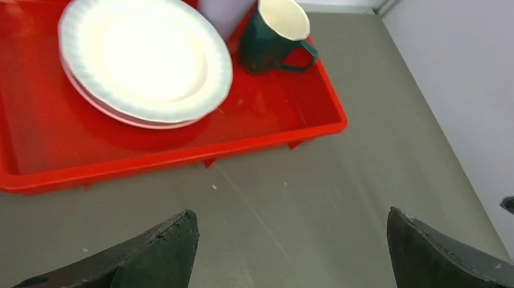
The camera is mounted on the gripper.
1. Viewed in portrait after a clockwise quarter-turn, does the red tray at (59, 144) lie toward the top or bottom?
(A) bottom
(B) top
B
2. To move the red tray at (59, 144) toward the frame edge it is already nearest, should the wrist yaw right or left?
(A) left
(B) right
B
